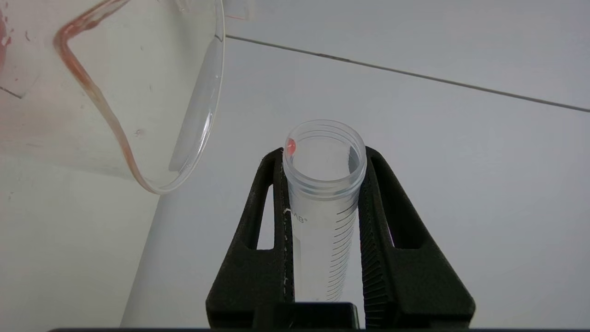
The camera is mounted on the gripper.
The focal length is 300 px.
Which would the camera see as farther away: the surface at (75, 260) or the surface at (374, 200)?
The surface at (75, 260)
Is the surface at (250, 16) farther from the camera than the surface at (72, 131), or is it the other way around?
The surface at (250, 16)
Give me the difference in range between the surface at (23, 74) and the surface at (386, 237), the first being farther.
3.9 cm
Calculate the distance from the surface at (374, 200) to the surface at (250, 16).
39.9 cm
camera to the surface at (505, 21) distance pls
44.3 cm
